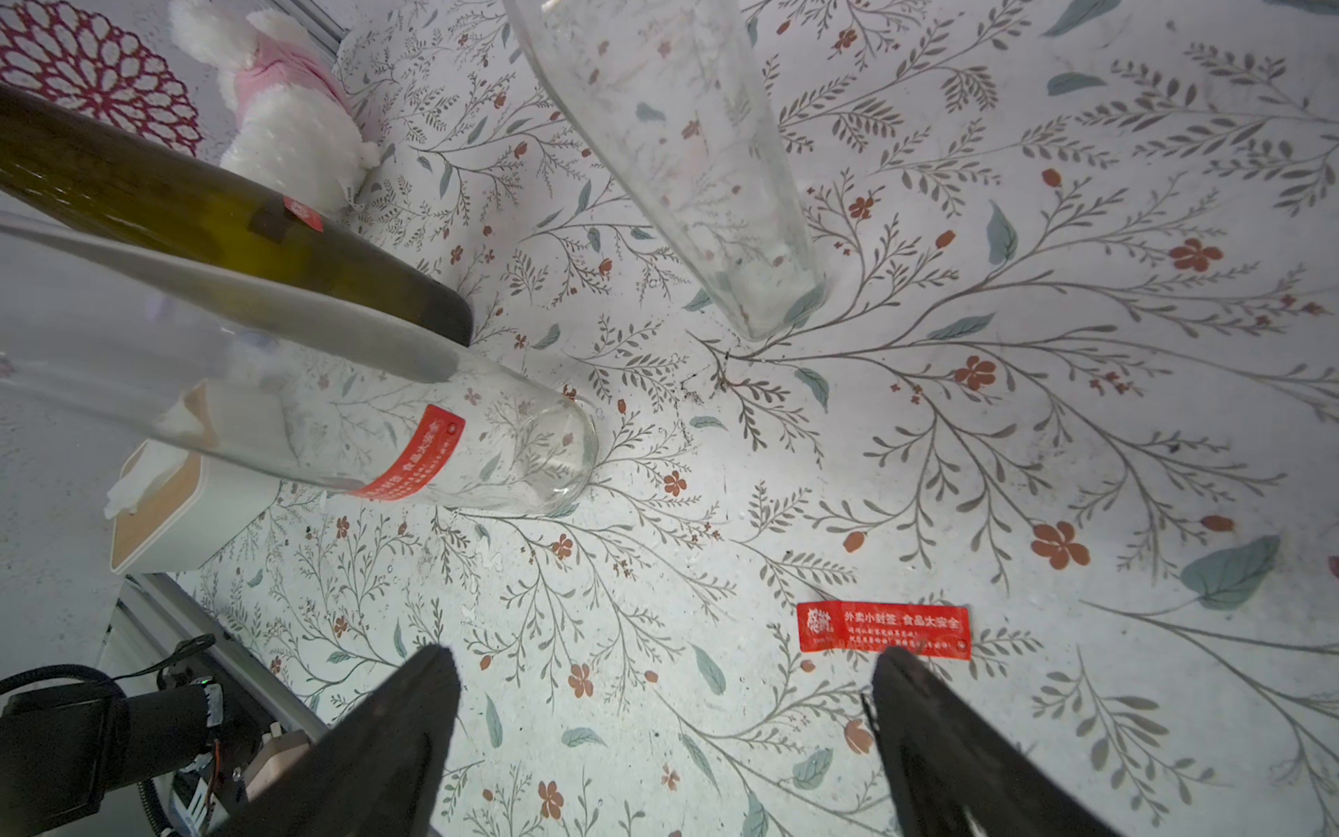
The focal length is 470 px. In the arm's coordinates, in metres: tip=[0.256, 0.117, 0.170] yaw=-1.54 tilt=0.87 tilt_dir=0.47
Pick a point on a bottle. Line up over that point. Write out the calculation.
Bottle: pixel (118, 187)
Spot straight below the gripper: (807, 613)
Offset right in the picture ~ -0.279 m
Offset up in the picture ~ 0.185 m
Picture right, in the arm's axes = (cos(yaw), sin(yaw)) = (cos(-1.54), sin(-1.54)) = (0.031, -1.000)
Picture up, in the arm's axes = (-sin(yaw), cos(yaw)) = (1.000, 0.031)
Move = offset right * picture right + offset up * picture up = -0.279 * (0.031, -1.000) + 0.185 * (1.000, 0.031) = (0.176, 0.285) m
Goal = tip + move = (0.256, 0.117) + (0.176, 0.285) = (0.432, 0.402) m
Length of the move = sqrt(0.176**2 + 0.285**2) = 0.335 m
Lined up before the move (within 0.02 m)? 0.335 >= 0.02, so no
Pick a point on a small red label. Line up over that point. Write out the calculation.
Small red label: pixel (309, 216)
Spot straight below the gripper: (807, 613)
Offset right in the picture ~ -0.266 m
Offset up in the picture ~ 0.214 m
Picture right, in the arm's axes = (cos(yaw), sin(yaw)) = (cos(-1.54), sin(-1.54)) = (0.031, -1.000)
Picture up, in the arm's axes = (-sin(yaw), cos(yaw)) = (1.000, 0.031)
Move = offset right * picture right + offset up * picture up = -0.266 * (0.031, -1.000) + 0.214 * (1.000, 0.031) = (0.206, 0.273) m
Goal = tip + move = (0.256, 0.117) + (0.206, 0.273) = (0.462, 0.390) m
Length of the move = sqrt(0.206**2 + 0.273**2) = 0.342 m
Lined up before the move (within 0.02 m)? 0.342 >= 0.02, so no
